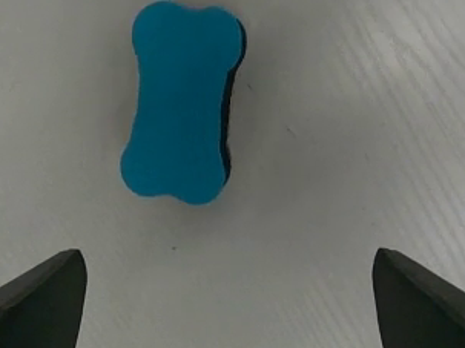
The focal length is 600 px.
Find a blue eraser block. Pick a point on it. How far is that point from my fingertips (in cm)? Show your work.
Where the fingertips would meet: pixel (226, 269), depth ≈ 14.9 cm
Blue eraser block: pixel (187, 48), depth ≈ 21.7 cm
Forward = object depth - fingertip depth = 21.7 - 14.9 = 6.8 cm
Right of the fingertips ≈ -1.5 cm
Down from the fingertips ≈ -7.2 cm
Distance = √(forward² + right² + down²) = √(6.8² + (-1.5)² + (-7.2)²) = 10.0 cm
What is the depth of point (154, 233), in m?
0.249
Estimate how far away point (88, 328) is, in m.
0.264
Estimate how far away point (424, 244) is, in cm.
23.6
